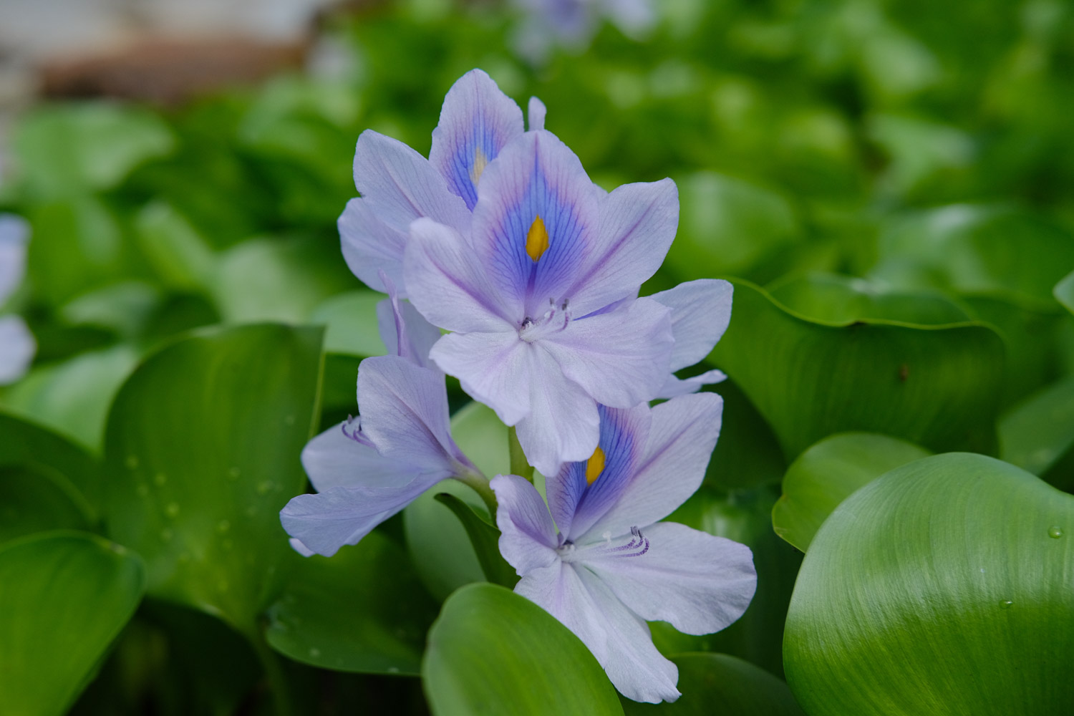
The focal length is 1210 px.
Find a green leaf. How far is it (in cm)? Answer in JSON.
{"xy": [213, 464], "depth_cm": 28.7}
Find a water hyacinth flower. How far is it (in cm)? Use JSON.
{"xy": [549, 294], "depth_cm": 21.4}
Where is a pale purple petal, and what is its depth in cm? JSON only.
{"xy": [515, 213], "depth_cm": 20.5}
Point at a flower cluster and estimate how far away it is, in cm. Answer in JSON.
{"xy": [539, 379], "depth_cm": 20.6}
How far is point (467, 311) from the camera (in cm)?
20.5
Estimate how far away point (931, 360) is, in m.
0.27
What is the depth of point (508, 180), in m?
0.20
